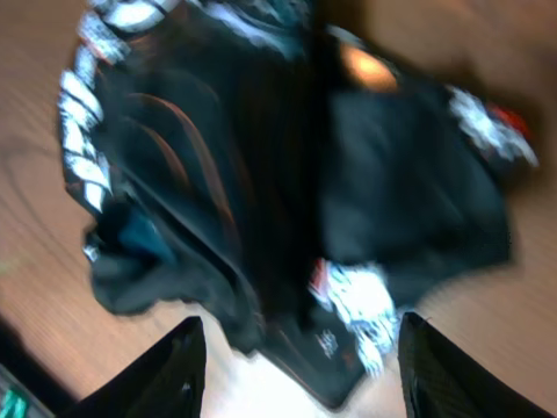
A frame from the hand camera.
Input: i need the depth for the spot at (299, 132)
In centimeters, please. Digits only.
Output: 15.2
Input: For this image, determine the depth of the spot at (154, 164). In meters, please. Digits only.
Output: 0.138
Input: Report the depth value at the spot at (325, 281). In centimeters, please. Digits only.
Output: 16.9
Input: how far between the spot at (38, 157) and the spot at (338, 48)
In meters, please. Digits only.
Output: 0.250
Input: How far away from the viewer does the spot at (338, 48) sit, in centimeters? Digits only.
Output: 16.4
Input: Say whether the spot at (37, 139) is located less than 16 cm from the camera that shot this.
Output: no
